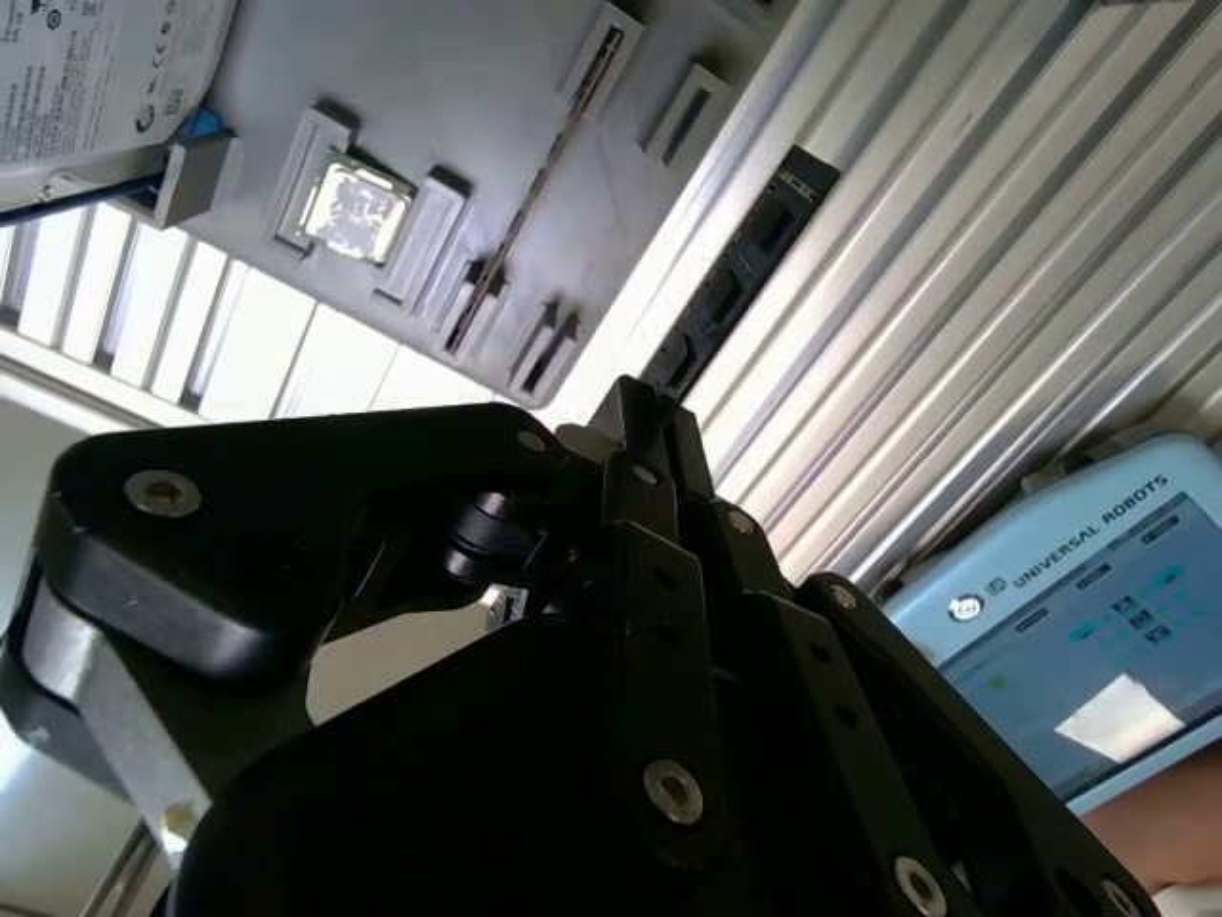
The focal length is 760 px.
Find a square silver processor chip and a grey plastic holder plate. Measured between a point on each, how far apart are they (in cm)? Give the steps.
Square silver processor chip: pixel (358, 205), depth: about 29.3 cm
Grey plastic holder plate: pixel (451, 96), depth: about 28.1 cm
Gap across the image: about 5.4 cm
Depth gap = 29.3 - 28.1 = 1.2 cm
Straight-line distance = sqrt(gap across the image^2 + depth gap^2) = sqrt(5.4^2 + 1.2^2) = 5.5 cm
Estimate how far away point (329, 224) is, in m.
0.294
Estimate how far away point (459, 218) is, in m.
0.302
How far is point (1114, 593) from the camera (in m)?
0.375
